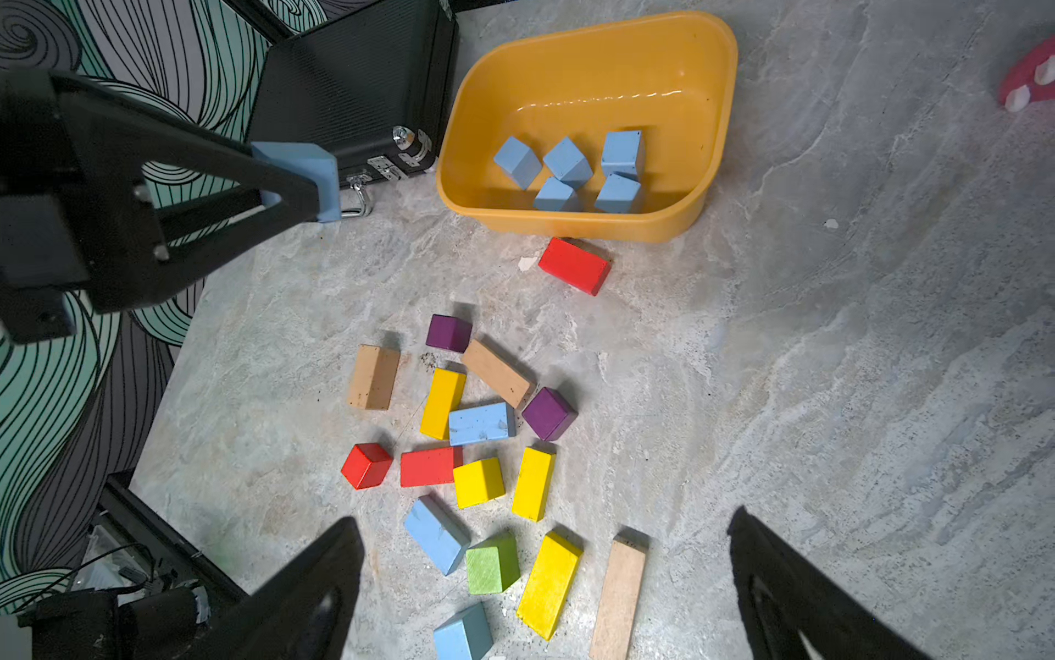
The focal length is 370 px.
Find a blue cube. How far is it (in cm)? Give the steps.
Pixel: (518, 161)
Edges: (503, 145), (534, 177)
Span in the image = √((534 - 503)² + (177 - 145)²) = 45 px
Physical span ≈ 4.2 cm
Distance from the camera = focal length · physical span / span in the image = 370 · 4.2 / 45 = 34.5 cm
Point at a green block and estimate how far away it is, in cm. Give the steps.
Pixel: (492, 567)
Edges: (466, 567), (518, 560)
Span in the image = √((518 - 466)² + (567 - 560)²) = 52 px
Physical span ≈ 4.1 cm
Distance from the camera = focal length · physical span / span in the image = 370 · 4.1 / 52 = 29.2 cm
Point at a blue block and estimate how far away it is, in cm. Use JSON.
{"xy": [437, 532], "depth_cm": 32.1}
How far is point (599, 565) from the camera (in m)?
0.283
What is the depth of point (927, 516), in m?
0.223
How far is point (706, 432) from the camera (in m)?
0.276
